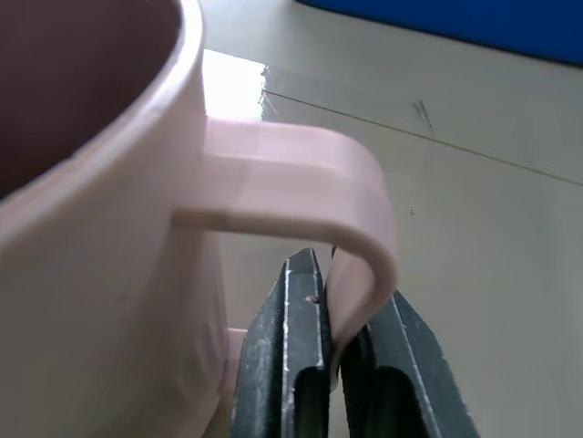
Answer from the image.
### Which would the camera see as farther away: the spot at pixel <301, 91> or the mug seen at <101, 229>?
The spot at pixel <301, 91>.

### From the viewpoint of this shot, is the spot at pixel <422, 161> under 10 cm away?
Nope.

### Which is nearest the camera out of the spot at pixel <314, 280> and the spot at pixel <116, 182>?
The spot at pixel <116, 182>.

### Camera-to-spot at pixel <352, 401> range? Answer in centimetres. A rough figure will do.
Approx. 7 cm.

